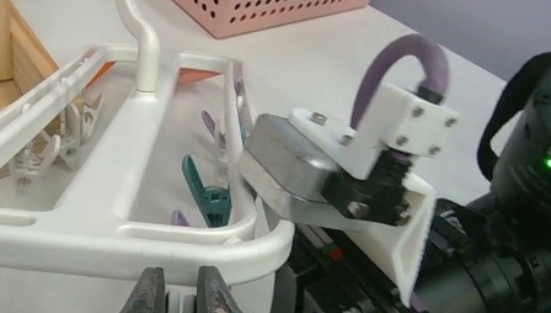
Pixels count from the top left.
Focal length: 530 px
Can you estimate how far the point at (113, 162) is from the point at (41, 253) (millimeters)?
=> around 63 millimeters
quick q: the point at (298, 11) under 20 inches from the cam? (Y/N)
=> N
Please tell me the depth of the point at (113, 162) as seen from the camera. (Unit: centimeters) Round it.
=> around 20 centimeters
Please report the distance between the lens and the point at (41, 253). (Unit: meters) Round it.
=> around 0.14 meters
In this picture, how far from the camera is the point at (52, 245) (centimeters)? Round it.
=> around 14 centimeters
